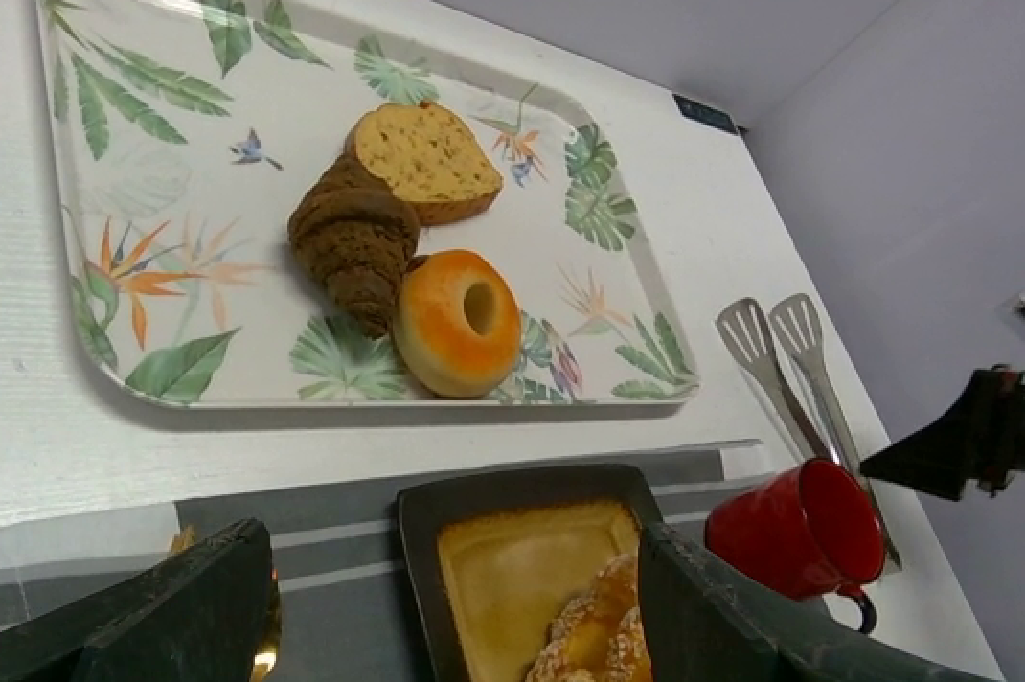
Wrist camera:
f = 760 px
Please compute the straight-line distance between the leaf-print tray at (205, 102) and the dark square plate at (499, 543).
[1] 544 mm
[2] 180 mm
[3] 103 mm
[4] 313 mm
Answer: 4
What does the brown croissant at (353, 236) measure across?
[1] 68 mm
[2] 17 mm
[3] 34 mm
[4] 134 mm
Answer: 1
Say how far the brown croissant at (353, 236) is from the red cup at (801, 533).
[1] 147 mm
[2] 492 mm
[3] 329 mm
[4] 220 mm
Answer: 3
Looking at this photo, what's the depth of the brown croissant at (353, 236)?
[1] 793 mm
[2] 202 mm
[3] 400 mm
Answer: 3
